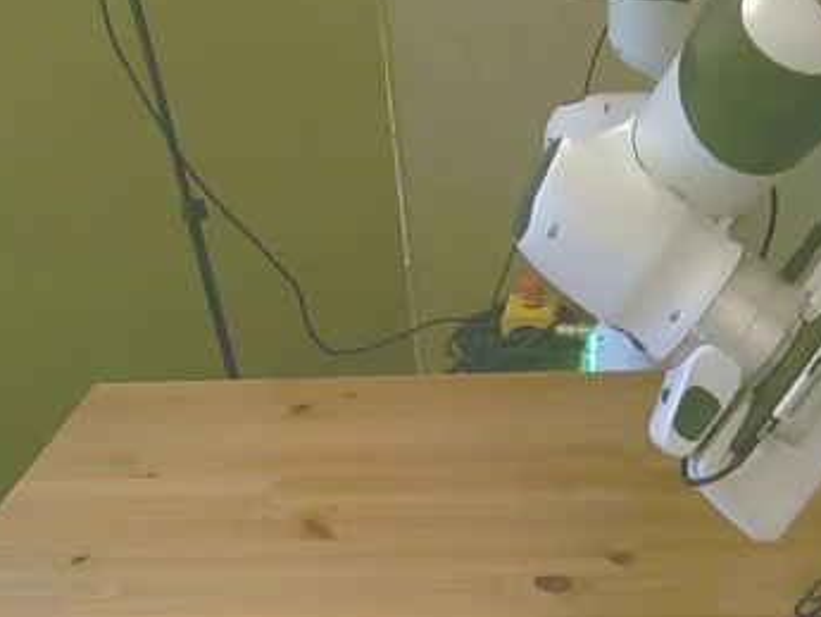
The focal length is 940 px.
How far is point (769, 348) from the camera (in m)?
0.548
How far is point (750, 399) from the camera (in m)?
0.575
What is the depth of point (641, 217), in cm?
54.5
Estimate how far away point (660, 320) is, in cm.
55.8
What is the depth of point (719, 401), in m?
0.561
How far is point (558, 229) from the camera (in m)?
0.549
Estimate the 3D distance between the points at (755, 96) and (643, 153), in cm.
9.6
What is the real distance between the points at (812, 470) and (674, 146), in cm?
21.2
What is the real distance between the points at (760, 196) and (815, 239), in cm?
4.3
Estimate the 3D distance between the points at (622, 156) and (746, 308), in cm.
12.9
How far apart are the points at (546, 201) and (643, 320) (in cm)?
9.0
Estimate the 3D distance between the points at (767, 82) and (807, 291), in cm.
13.5
